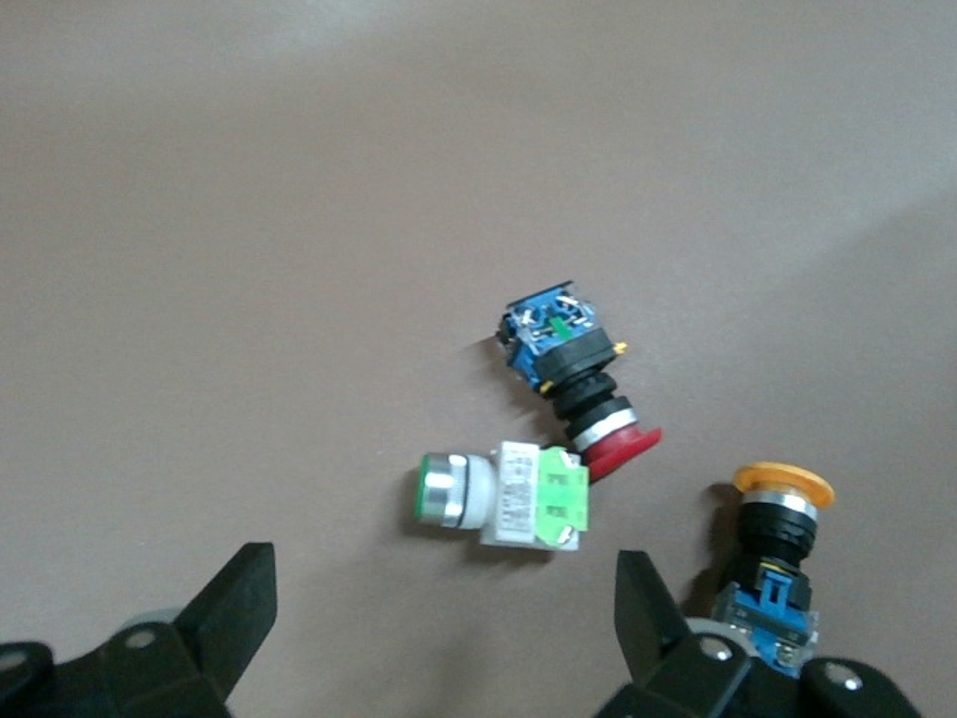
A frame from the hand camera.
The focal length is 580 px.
[request] Answer false or true: the yellow-capped button @ (x=775, y=546) is to the left of the green button @ (x=501, y=497).
[reply] false
[request] In the camera's view, which way would the green button @ (x=501, y=497) need to slide to line up with the yellow-capped button @ (x=775, y=546): left or right?
[reply] right
